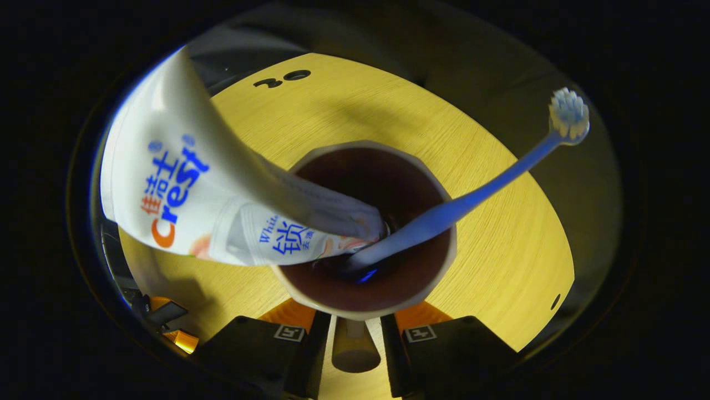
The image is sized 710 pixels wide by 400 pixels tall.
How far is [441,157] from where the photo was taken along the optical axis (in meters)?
0.191

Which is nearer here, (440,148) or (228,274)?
(228,274)

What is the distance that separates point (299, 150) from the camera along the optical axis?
0.608 feet

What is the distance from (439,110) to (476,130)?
7.1 centimetres

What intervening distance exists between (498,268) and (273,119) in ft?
1.192

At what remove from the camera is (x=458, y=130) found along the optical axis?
210 millimetres

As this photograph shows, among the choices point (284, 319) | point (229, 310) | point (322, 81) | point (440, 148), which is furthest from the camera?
point (322, 81)

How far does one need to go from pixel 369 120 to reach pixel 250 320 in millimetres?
253

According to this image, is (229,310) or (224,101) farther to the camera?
(224,101)

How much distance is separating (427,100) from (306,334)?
34.6 centimetres

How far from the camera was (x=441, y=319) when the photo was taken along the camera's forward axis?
0.071m

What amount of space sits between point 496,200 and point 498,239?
5.8 cm

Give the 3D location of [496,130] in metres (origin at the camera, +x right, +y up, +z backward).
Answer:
(0.230, 0.137, -0.196)

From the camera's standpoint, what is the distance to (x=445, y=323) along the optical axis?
0.203 ft

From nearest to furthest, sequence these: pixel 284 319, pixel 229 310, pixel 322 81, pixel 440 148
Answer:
pixel 284 319 < pixel 229 310 < pixel 440 148 < pixel 322 81

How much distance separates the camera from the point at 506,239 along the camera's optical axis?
0.523 feet

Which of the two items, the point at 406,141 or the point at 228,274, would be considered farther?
the point at 406,141

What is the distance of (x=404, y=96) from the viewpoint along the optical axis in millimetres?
229

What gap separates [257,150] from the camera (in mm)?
184

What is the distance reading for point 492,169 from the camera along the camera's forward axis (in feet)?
0.628

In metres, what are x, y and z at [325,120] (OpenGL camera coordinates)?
(-0.038, 0.123, -0.203)

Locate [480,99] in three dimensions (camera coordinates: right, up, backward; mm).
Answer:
(186, 179, -168)

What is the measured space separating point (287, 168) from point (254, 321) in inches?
6.42
